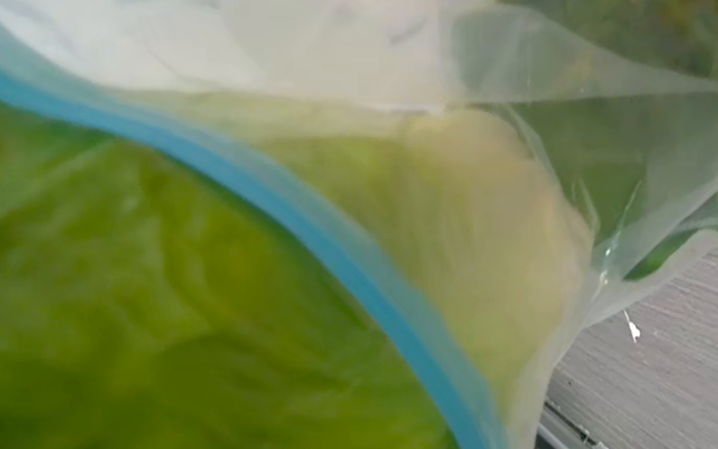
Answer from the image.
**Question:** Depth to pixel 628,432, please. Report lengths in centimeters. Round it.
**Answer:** ~39 centimeters.

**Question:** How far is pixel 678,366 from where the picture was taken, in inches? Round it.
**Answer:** ~13 inches.

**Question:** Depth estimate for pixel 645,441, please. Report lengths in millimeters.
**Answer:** ~369 millimeters.

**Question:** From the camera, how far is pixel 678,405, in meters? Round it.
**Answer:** ~0.33 meters.

